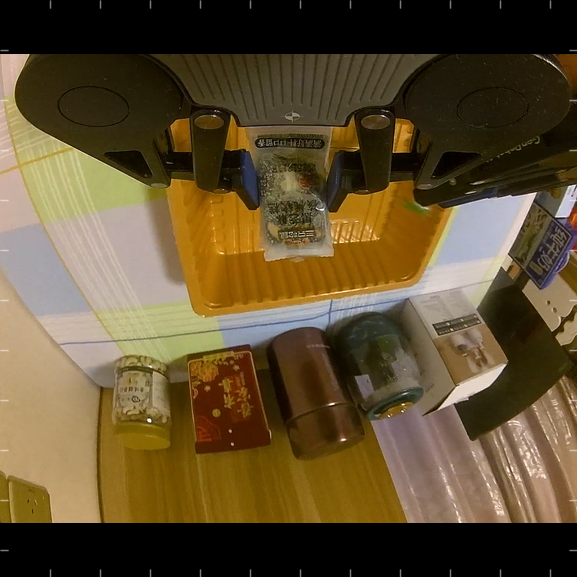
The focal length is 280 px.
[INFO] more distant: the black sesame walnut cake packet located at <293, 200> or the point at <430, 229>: The point at <430, 229>
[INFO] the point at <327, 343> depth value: 45.4 cm
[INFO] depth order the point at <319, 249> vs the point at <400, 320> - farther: The point at <400, 320>
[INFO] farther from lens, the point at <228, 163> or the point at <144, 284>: The point at <144, 284>
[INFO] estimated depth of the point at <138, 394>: 36.6 cm
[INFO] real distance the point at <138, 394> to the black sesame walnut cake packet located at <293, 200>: 38.6 cm
